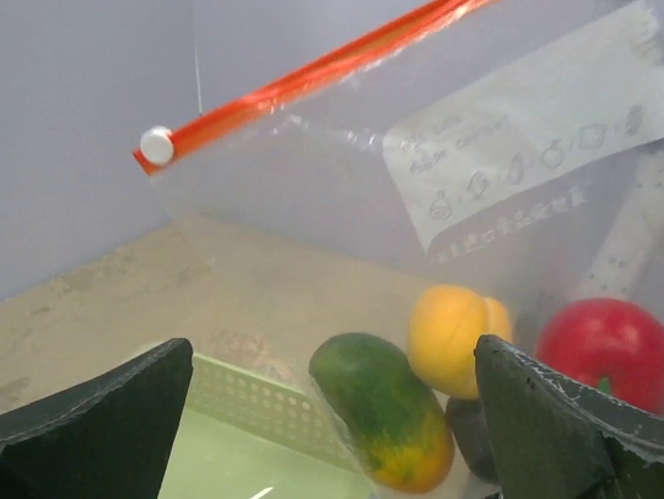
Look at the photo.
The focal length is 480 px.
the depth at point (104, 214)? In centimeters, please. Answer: The distance from the camera to point (104, 214) is 86.7 centimeters.
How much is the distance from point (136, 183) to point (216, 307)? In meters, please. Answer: In the real scene, point (136, 183) and point (216, 307) are separated by 0.332 meters, point to point.
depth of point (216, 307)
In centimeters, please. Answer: Point (216, 307) lies at roughly 74.3 centimeters from the camera.
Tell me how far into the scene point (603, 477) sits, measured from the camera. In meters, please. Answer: Looking through the camera, point (603, 477) is about 0.071 meters away.
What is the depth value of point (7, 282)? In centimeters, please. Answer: The estimated depth of point (7, 282) from the camera is 73.8 centimeters.
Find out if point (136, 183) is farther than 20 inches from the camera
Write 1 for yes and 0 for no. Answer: 1
